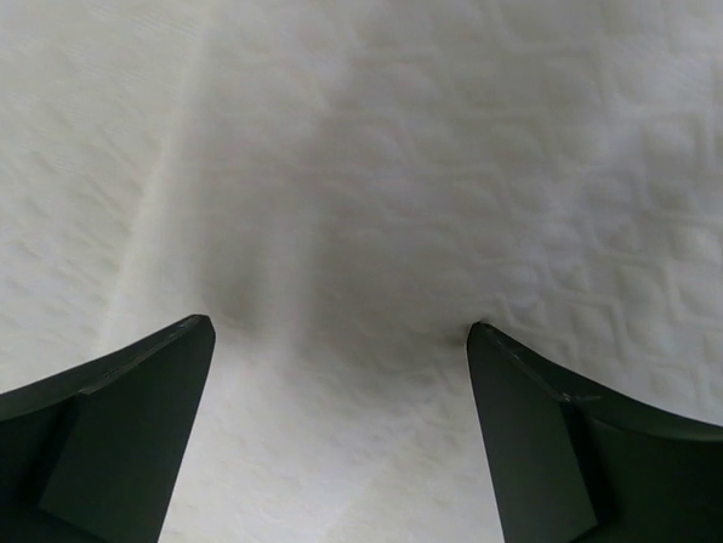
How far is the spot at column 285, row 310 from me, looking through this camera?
154 millimeters, roughly.
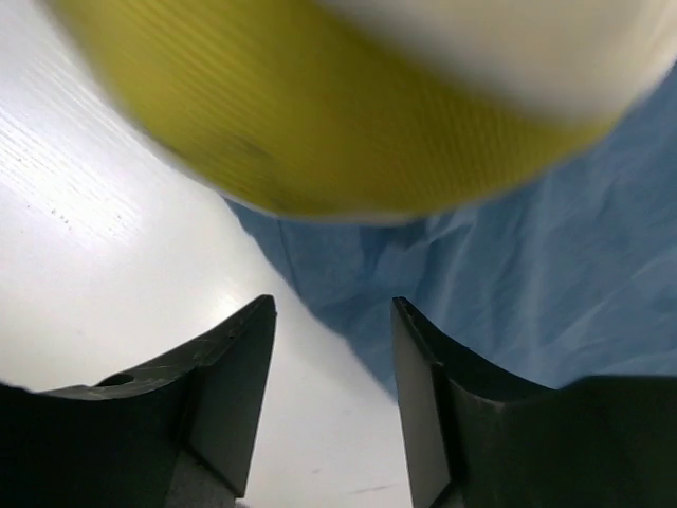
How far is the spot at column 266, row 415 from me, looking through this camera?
313 millimeters, roughly.
